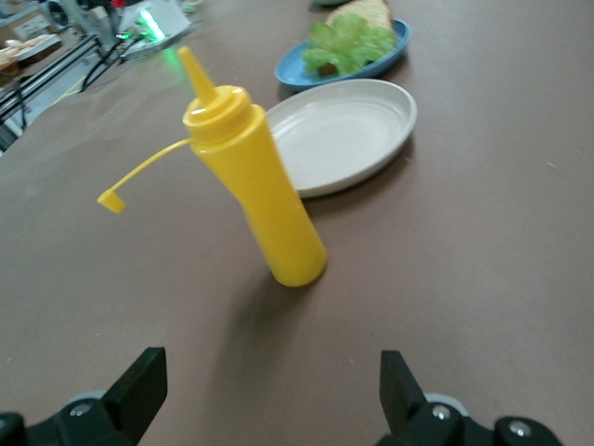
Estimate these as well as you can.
From the viewpoint of this shot, is point <76, 354> under 30 inches away?
Yes.
Estimate the camera's range to point <514, 77>.
Approx. 14.9 inches.
Estimate the distance from the camera to point <362, 107>.
Approx. 16.7 inches.
i need the depth for point <529, 420>
Approx. 3.8 inches.
Depth estimate for point <2, 238>, please.
Approx. 20.6 inches.
In this picture, how far from the camera is point <532, 244>?
Approx. 9.5 inches.
What's the range from the camera to point <572, 169>?
Approx. 10.8 inches.
